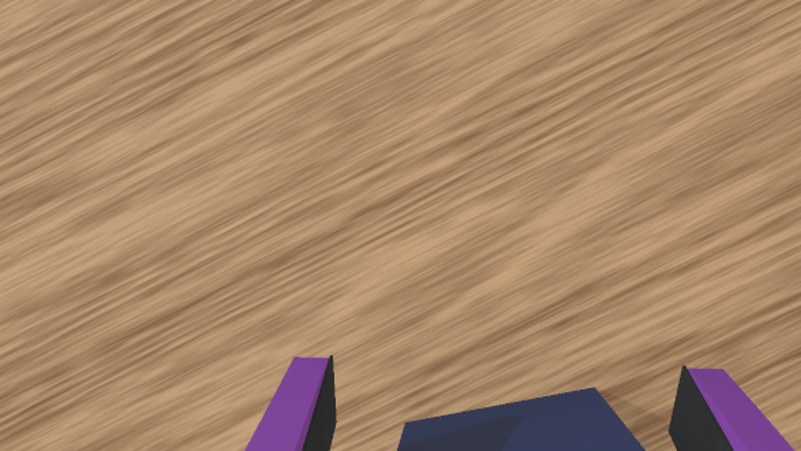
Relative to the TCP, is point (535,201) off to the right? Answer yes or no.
Yes.
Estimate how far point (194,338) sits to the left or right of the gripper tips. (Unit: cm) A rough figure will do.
Around 8 centimeters left.
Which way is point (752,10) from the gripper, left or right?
right
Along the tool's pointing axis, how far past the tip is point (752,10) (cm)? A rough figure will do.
Something like 6 centimeters.
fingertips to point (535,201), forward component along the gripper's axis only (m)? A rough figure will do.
Looks like 0.04 meters.
